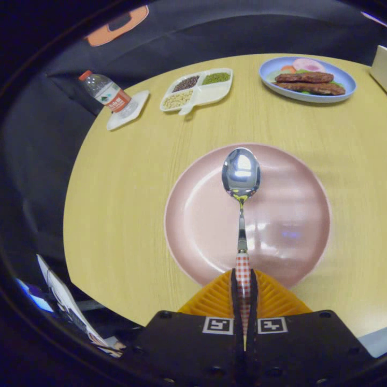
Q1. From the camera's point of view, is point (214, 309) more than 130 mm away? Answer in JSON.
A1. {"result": false}

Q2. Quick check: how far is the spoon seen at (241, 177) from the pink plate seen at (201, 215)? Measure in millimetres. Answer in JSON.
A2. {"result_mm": 85}

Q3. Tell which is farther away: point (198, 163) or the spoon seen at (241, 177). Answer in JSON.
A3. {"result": "point (198, 163)"}

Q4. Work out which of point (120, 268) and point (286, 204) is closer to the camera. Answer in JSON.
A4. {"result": "point (286, 204)"}

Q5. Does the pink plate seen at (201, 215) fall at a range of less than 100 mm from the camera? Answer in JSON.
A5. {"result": false}

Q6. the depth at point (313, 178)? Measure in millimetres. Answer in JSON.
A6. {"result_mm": 160}

